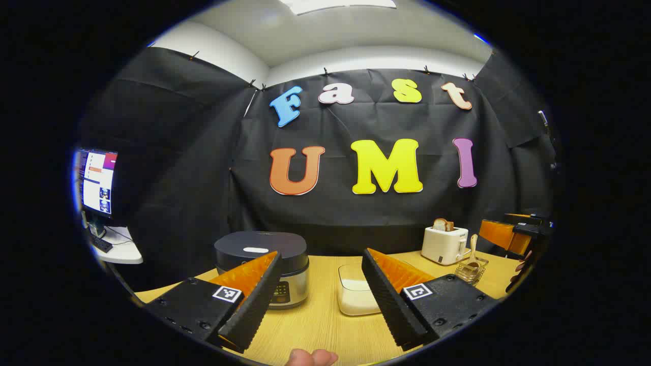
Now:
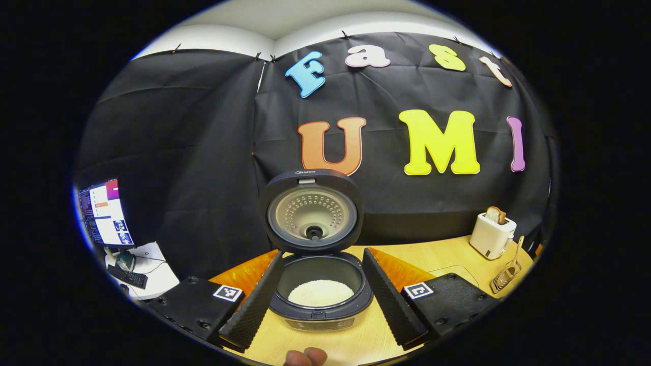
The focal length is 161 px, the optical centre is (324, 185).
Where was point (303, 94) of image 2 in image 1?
[280, 124]
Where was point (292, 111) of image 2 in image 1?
[268, 137]
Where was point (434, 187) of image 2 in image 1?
[378, 204]
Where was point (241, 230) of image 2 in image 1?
[207, 234]
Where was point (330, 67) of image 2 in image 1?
[306, 102]
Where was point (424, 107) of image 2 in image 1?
[373, 137]
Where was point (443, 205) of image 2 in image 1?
[388, 219]
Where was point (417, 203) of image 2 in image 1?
[363, 217]
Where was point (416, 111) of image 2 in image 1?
[366, 141]
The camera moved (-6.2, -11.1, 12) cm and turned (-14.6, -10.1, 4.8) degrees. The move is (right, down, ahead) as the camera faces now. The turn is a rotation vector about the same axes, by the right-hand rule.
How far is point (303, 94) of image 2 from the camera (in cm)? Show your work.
Match in image 1: (280, 124)
Lens distortion: too large to triangulate
Depth by eye ≈ 72.1 cm
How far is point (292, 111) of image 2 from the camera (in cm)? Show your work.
Match in image 1: (268, 137)
Lens distortion: too large to triangulate
Depth by eye ≈ 76.0 cm
